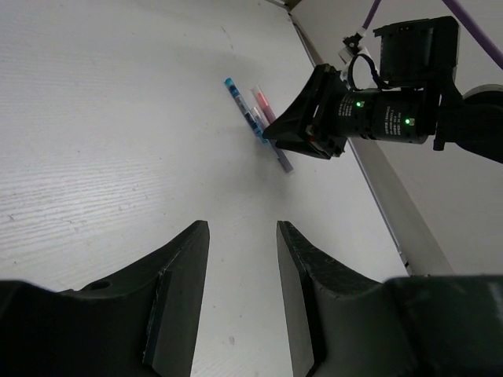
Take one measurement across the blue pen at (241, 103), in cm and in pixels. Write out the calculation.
True span ≈ 11.0 cm
Edges: (227, 79), (264, 143)
Span in pixels = √((264 - 227)² + (143 - 79)²) = 74 px
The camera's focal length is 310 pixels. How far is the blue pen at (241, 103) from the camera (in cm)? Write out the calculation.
Depth = focal length · true span / span in pixels = 310 · 11.0 / 74 = 46.1 cm
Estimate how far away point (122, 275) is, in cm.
8.2
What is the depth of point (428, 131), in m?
0.31
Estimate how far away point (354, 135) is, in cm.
37.1
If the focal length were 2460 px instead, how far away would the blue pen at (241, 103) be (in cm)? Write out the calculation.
Depth = focal length · true span / span in pixels = 2460 · 11.0 / 74 = 365.7 cm
